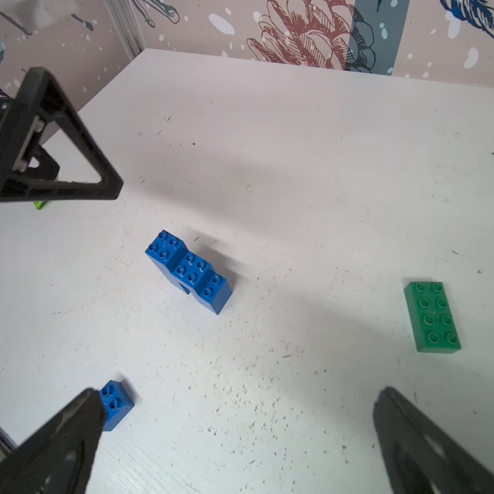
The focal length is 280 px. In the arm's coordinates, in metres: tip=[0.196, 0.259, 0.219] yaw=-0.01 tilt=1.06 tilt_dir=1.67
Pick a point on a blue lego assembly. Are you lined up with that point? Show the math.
Blue lego assembly: at (187, 270)
Going straight down, the gripper lands at: (281, 428)
Error right in the image ≈ -0.087 m
Error up in the image ≈ 0.134 m
Image right, in the arm's axes = (cos(yaw), sin(yaw)) = (cos(-0.01), sin(-0.01)) = (1.000, -0.010)
Image up, in the arm's axes = (-sin(yaw), cos(yaw)) = (0.010, 1.000)
Move = error right × image right + error up × image up = -0.087 × (1.000, -0.010) + 0.134 × (0.010, 1.000) = (-0.086, 0.135) m
New position = tip + move = (0.196, 0.259) + (-0.086, 0.135) = (0.110, 0.394) m
Length of the move = √((-0.086)² + 0.135²) = 0.160 m
Lined up (within 0.02 m)? 0.160 ≥ 0.02, so no
